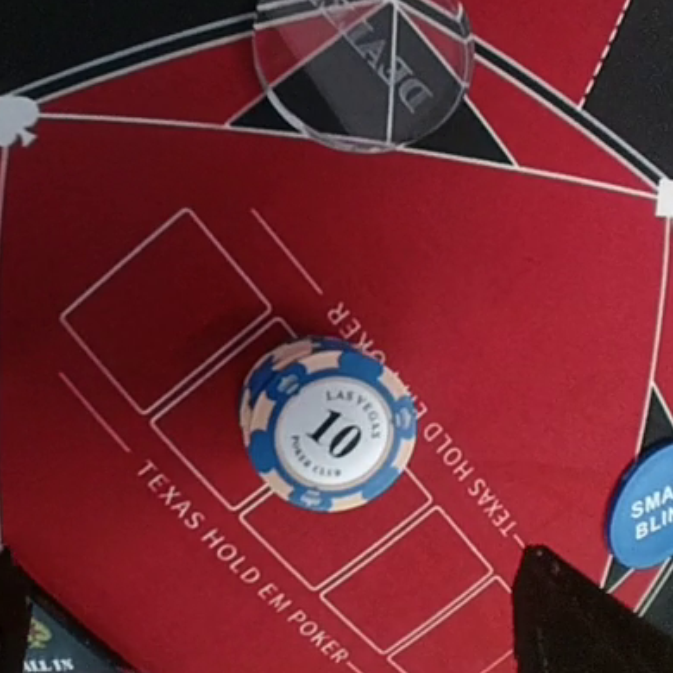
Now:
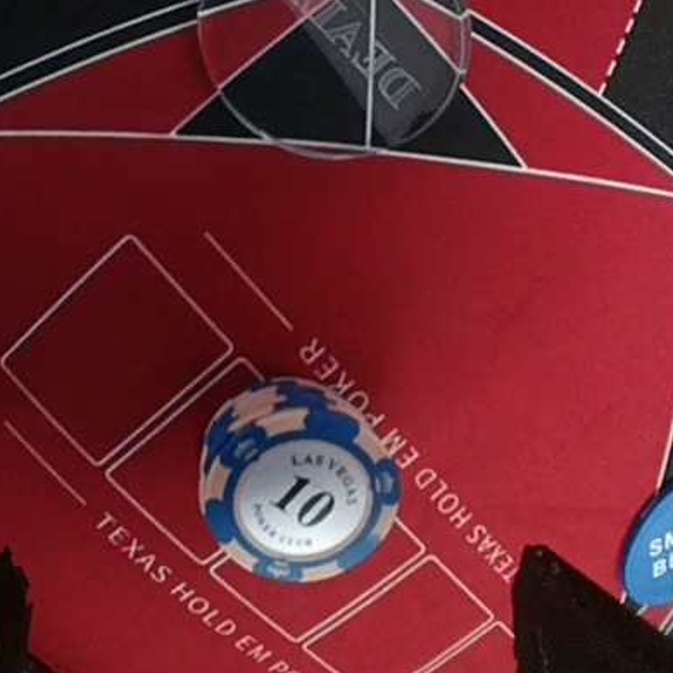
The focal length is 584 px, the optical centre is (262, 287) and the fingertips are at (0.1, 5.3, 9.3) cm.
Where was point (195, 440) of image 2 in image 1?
[235, 391]
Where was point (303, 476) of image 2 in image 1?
[335, 410]
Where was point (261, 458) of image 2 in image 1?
[301, 392]
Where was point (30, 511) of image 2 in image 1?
[75, 460]
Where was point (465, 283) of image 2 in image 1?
[466, 261]
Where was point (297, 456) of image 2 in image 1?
[331, 392]
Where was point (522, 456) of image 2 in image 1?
[515, 416]
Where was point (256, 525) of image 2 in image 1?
[293, 455]
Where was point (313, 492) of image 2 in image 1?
[343, 425]
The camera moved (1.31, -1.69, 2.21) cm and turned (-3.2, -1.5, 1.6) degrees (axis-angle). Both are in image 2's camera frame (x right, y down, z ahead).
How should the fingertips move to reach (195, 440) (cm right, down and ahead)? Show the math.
In image 1: (235, 391)
Lens distortion: small
Without the rotation = (235, 391) rotated by (3.2, 1.5, -1.6) degrees = (253, 358)
Parallax in y = 358 − 440 = -82 px
Pixels from centre = 358 − 287 = 71 px
Depth = (focal length × move down − pixels from centre × move ahead) / parallax = (584 × (-1.69) − 71 × 2.21) / (-82) = (-986.96 − 156.91) / (-82) = -1143.87 / (-82) = 13.9 cm
Right of the camera = (x − centre x) × depth / focal length = (195 − 262) × 13.9 / 584 = -1.6 cm
Down from the camera = (y − centre y) × depth / focal length = (440 − 287) × 13.9 / 584 = 3.6 cm
Offset = (right, down, depth) − fingertips = (-1.6, 3.6, 13.9) − (0.1, 5.3, 9.3) = (-1.7, -1.7, 4.6) cm
Is that point where the fingertips would close? no
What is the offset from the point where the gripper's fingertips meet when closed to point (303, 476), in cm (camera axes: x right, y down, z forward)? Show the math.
In image 1: (335, 410)
Lens distortion: small
Without the rotation = (335, 410) rotated by (3.2, 1.5, -1.6) degrees = (353, 374)
Parallax in y = 374 − 476 = -102 px
Pixels from centre = 374 − 287 = 87 px
Depth = (focal length × move down − pixels from centre × move ahead) / parallax = (584 × (-1.69) − 87 × 2.21) / (-102) = (-986.96 − 192.27) / (-102) = -1179.23 / (-102) = 11.6 cm
Right of the camera = (x − centre x) × depth / focal length = (303 − 262) × 11.6 / 584 = 0.8 cm
Down from the camera = (y − centre y) × depth / focal length = (476 − 287) × 11.6 / 584 = 3.8 cm
Offset = (right, down, depth) − fingertips = (0.8, 3.8, 11.6) − (0.1, 5.3, 9.3) = (0.7, -1.5, 2.3) cm
Is that point where the fingertips would close? no
